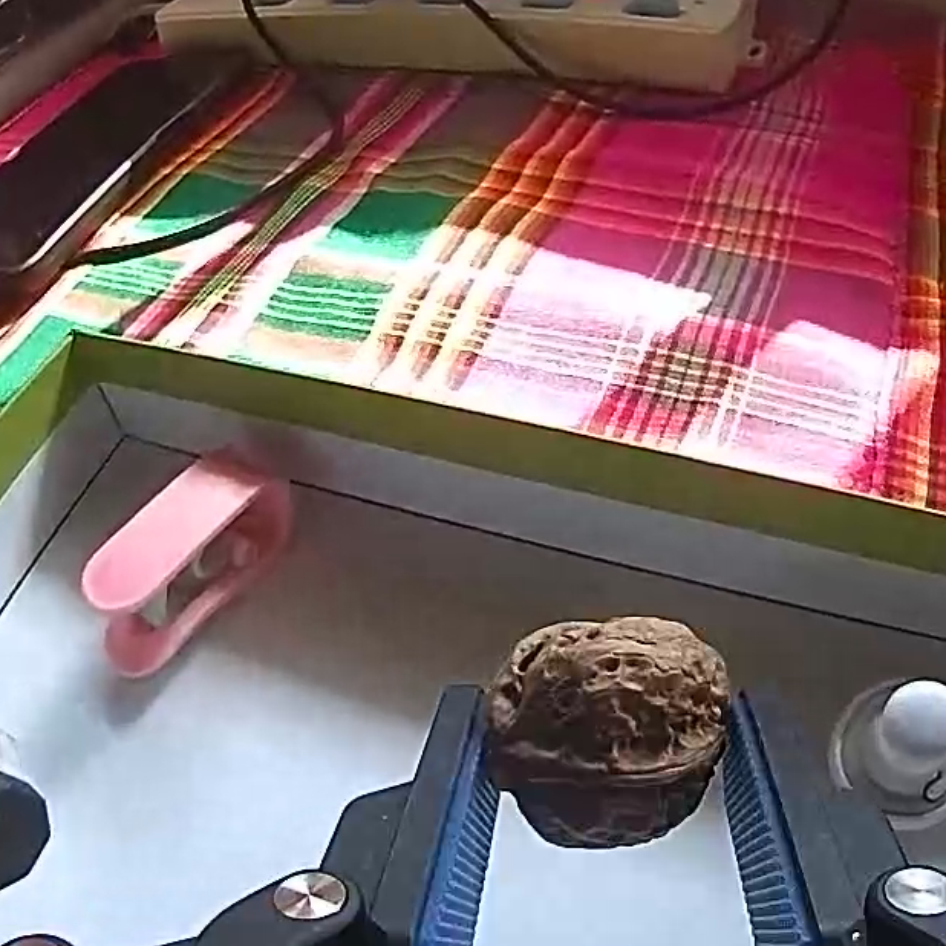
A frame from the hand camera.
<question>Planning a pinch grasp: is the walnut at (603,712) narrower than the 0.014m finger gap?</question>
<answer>no</answer>
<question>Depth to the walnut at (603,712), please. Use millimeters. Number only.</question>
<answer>105</answer>
